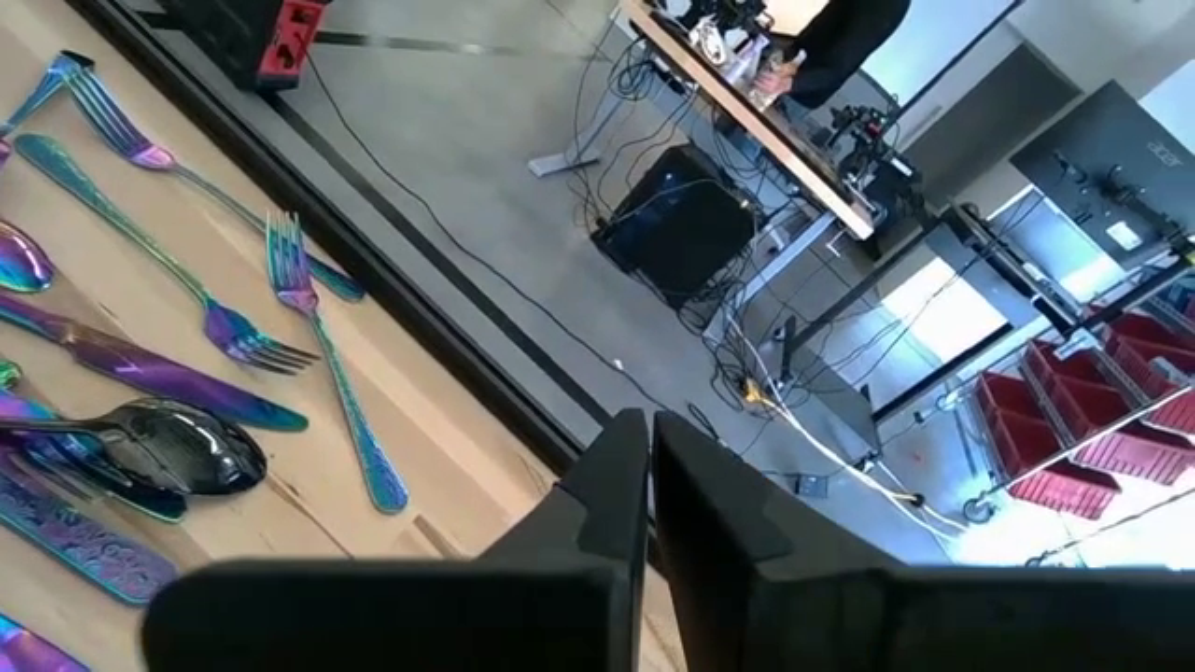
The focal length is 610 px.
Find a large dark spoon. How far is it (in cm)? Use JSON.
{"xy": [172, 445], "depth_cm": 27.3}
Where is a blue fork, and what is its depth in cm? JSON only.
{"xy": [284, 234], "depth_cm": 39.8}
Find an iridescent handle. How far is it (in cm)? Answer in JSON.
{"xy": [383, 484], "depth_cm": 33.2}
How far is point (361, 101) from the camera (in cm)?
203.0
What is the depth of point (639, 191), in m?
2.399
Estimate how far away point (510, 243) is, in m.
2.052
